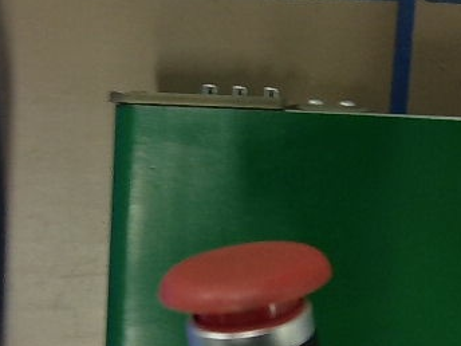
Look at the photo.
The longest visible dimension of the red button is 0.041m.
